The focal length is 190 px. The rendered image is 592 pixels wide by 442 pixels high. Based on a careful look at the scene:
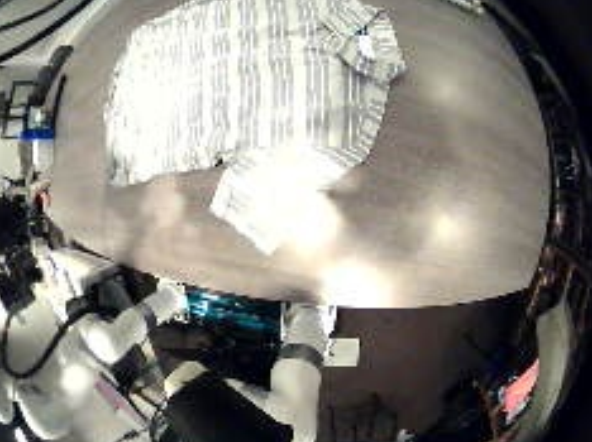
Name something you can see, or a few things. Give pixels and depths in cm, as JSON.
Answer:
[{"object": "striped shirt", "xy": [256, 71], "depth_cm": 29.6}]

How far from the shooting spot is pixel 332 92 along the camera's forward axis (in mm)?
290

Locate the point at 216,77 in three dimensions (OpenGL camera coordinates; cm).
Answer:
(-13.7, 28.9, -30.4)

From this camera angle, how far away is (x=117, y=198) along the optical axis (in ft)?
1.330

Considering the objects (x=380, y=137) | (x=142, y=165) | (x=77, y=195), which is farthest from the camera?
(x=77, y=195)

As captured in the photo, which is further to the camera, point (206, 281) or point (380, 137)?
point (206, 281)

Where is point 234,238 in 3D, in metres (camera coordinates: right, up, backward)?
(-0.122, -0.034, -0.364)

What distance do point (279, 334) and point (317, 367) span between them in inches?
8.63

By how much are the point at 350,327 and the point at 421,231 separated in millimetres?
1139

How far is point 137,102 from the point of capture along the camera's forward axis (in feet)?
1.093

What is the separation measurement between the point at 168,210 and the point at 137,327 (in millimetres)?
332

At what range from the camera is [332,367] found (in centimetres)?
127.3

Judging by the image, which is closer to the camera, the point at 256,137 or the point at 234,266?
the point at 256,137

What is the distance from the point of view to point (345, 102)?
0.956 feet

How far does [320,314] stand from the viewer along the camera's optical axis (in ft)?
1.463

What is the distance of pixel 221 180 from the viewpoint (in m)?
0.329

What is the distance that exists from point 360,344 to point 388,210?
51.00 inches

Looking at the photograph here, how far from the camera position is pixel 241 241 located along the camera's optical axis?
36.3 cm
